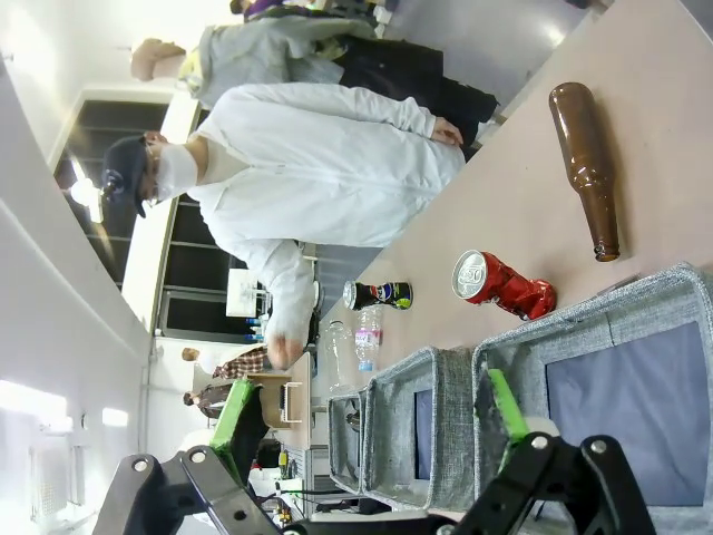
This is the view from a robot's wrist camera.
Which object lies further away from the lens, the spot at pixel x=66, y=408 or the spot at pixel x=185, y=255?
the spot at pixel x=185, y=255
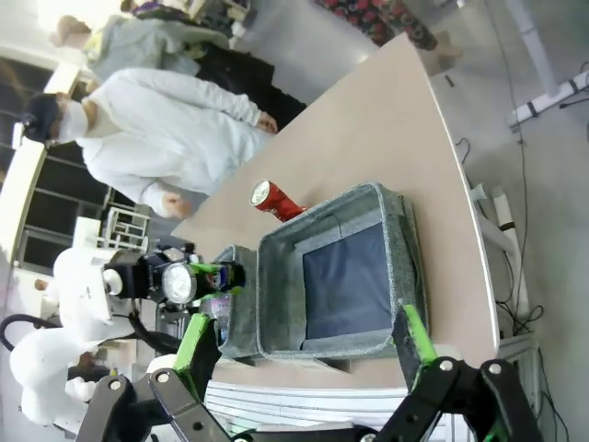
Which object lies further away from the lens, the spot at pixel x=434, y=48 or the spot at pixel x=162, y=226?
the spot at pixel x=162, y=226
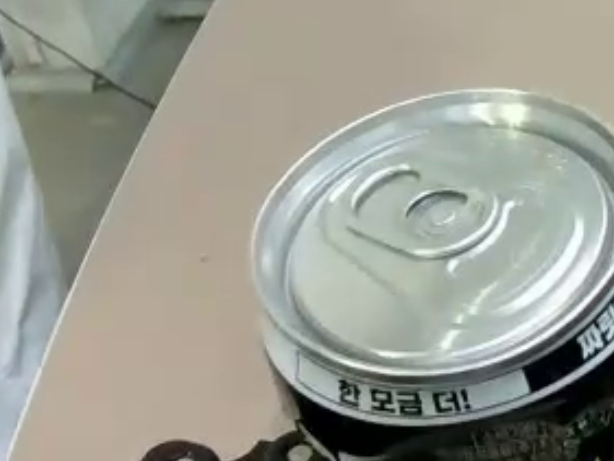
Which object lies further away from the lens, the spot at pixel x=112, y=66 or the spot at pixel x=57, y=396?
the spot at pixel x=112, y=66
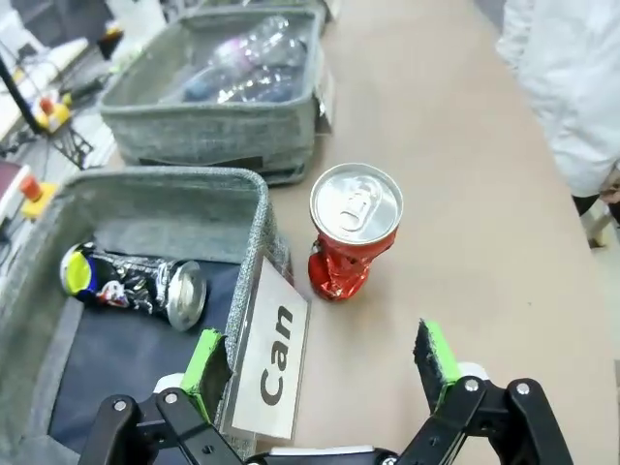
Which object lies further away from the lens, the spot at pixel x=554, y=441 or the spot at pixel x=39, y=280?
the spot at pixel x=39, y=280
